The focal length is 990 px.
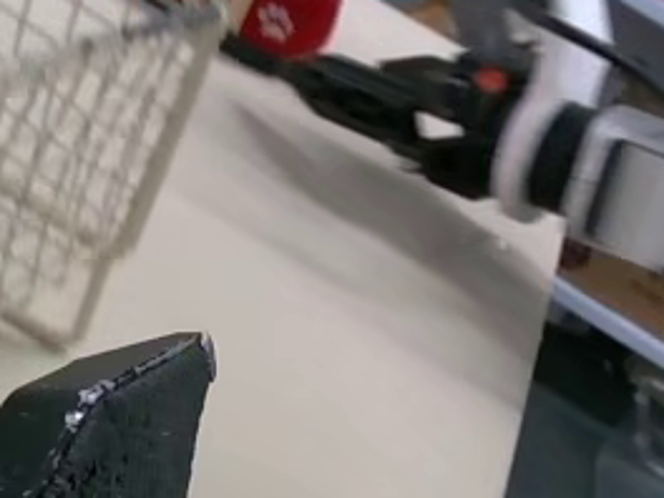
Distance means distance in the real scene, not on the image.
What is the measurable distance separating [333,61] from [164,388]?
1.200 ft

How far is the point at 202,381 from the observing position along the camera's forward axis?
101 mm

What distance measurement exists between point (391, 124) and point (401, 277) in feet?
0.232

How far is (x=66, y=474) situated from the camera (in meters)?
0.071

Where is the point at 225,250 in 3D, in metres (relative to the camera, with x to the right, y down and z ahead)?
(-0.037, 0.001, 0.370)

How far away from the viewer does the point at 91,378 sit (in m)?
0.081

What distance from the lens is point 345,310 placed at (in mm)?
373

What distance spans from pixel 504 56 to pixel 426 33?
0.234 m

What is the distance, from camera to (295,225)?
0.406 meters

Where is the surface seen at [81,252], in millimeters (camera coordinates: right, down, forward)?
(-76, 2, 320)

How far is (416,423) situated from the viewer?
1.102 ft

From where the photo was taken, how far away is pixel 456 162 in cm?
44.1

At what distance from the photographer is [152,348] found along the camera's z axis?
9.3 centimetres

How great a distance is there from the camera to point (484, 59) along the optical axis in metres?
0.449

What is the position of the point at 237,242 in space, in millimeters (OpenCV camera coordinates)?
(-34, -2, 379)
